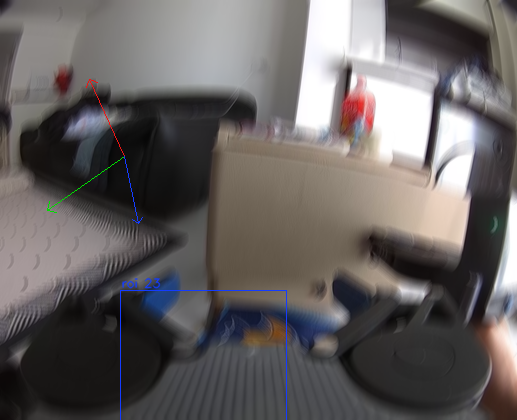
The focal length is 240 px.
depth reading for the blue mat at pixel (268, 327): 22.4 in
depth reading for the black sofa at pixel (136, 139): 37.0 in
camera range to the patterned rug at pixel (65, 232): 32.2 in
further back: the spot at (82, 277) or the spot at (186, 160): the spot at (186, 160)
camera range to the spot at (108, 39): 83.4 in
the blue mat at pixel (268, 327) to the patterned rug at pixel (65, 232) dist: 36.4 in
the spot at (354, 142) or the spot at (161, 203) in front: the spot at (354, 142)
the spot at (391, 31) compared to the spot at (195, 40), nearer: the spot at (391, 31)
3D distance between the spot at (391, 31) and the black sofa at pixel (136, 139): 71.3 in
